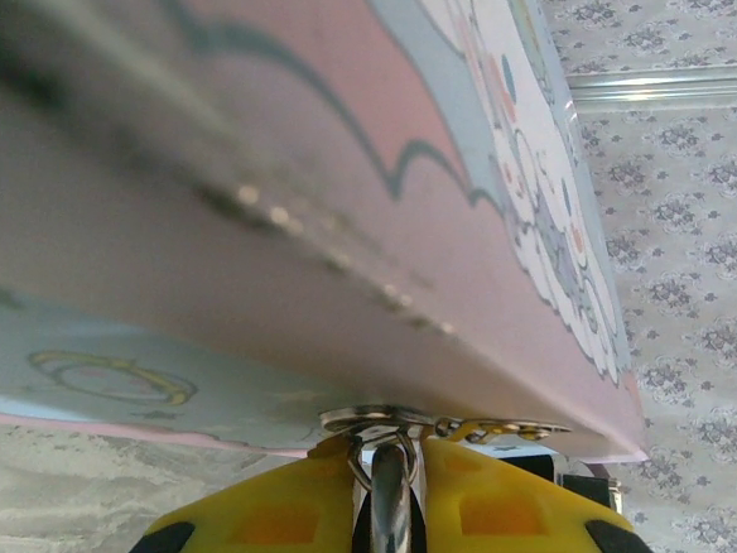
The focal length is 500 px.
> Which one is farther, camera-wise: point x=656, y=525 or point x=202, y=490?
point x=656, y=525
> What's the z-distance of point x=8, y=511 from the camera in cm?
11.1
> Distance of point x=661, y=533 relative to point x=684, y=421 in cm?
13.9
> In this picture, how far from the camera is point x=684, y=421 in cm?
60.8
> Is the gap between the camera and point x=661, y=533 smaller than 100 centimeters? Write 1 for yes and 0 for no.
1
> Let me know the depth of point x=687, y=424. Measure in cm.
60.6
